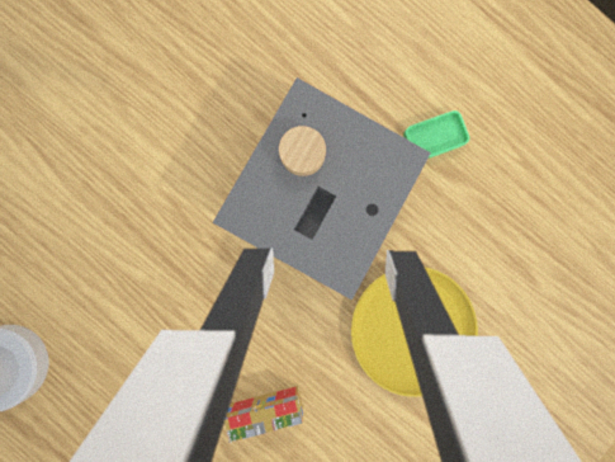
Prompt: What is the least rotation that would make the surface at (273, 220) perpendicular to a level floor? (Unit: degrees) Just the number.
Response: 90

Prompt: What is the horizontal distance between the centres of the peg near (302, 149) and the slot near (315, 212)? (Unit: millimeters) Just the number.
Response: 61

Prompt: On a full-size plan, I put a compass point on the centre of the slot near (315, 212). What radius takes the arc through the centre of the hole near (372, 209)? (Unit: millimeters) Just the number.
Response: 58

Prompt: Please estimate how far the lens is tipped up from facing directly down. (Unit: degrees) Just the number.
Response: 1

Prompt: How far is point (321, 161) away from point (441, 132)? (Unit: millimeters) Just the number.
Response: 189

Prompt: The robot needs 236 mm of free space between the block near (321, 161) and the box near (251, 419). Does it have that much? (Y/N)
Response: N

